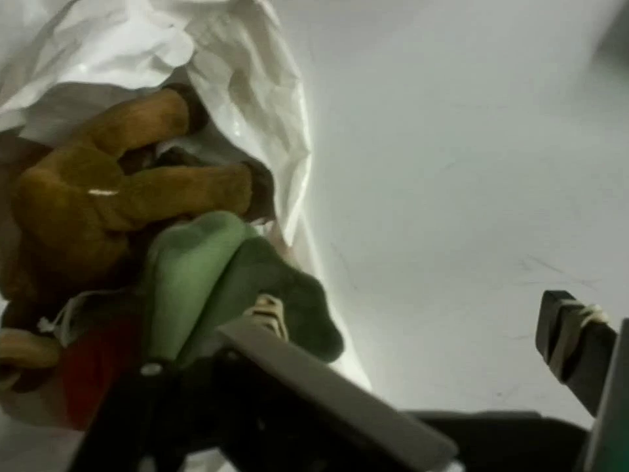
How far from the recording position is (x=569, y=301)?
0.145m

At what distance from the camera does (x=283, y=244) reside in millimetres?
279

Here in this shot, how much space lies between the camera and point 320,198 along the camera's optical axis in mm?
286

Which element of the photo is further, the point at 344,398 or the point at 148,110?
the point at 148,110

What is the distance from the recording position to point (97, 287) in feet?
0.818

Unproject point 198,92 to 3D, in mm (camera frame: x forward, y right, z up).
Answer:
(280, -67, 83)

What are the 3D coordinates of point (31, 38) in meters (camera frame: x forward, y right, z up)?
(0.256, -0.149, 0.104)

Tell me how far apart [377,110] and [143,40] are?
13.2 centimetres

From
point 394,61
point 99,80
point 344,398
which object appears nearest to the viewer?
point 344,398

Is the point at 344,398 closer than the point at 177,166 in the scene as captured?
Yes

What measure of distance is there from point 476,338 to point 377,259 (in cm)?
6.8

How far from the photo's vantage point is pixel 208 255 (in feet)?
0.643

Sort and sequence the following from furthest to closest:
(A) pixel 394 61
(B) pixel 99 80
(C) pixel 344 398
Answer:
(A) pixel 394 61 → (B) pixel 99 80 → (C) pixel 344 398

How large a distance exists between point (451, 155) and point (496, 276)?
71 millimetres

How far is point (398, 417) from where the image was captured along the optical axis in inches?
3.28

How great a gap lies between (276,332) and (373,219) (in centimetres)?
15.3

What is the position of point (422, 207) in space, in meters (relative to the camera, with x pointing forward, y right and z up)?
(0.268, 0.061, 0.016)

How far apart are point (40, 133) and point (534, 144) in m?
0.274

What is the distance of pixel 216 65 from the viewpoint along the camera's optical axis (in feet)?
0.915

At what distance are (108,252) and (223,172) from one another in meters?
0.071

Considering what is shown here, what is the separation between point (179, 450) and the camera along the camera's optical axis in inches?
4.10

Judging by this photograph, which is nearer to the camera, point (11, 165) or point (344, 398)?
point (344, 398)

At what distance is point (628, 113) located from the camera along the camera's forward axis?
24.0 cm
